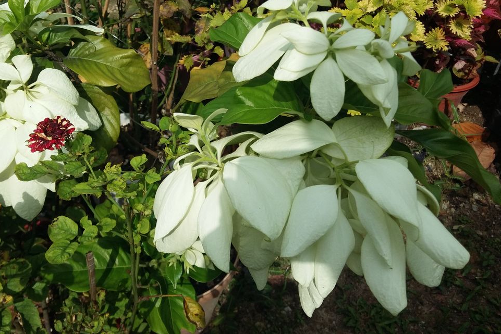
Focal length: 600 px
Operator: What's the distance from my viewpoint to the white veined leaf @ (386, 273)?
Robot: ~641 mm
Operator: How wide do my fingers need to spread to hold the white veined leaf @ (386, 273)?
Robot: ~44 mm
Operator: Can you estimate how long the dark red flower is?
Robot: ~60 mm
